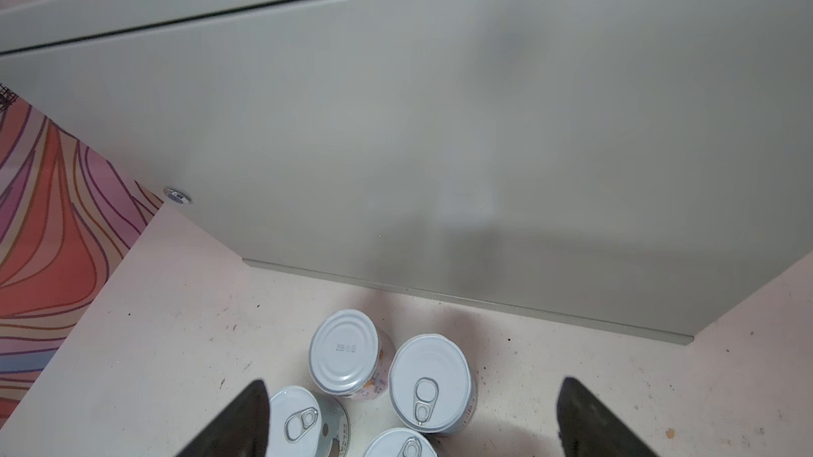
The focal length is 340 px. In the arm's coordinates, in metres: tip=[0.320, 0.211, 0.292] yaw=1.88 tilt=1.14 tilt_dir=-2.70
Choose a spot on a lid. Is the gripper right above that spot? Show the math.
Lid: pixel (344, 345)
Where the gripper would land: (487, 454)
Offset right in the image ≈ -0.123 m
Offset up in the image ≈ 0.084 m
Image right, in the arm's axes = (cos(yaw), sin(yaw)) = (cos(1.88), sin(1.88)) = (-0.304, 0.953)
Image up, in the arm's axes = (-sin(yaw), cos(yaw)) = (-0.953, -0.304)
Move = offset right × image right + offset up × image up = -0.123 × (-0.304, 0.953) + 0.084 × (-0.953, -0.304) = (-0.043, -0.143) m
Goal = tip + move = (0.320, 0.211) + (-0.043, -0.143) = (0.277, 0.068) m
Distance to move = √((-0.043)² + (-0.143)²) = 0.149 m
Lined up (within 0.02 m)? 0.149 ≥ 0.02, so no
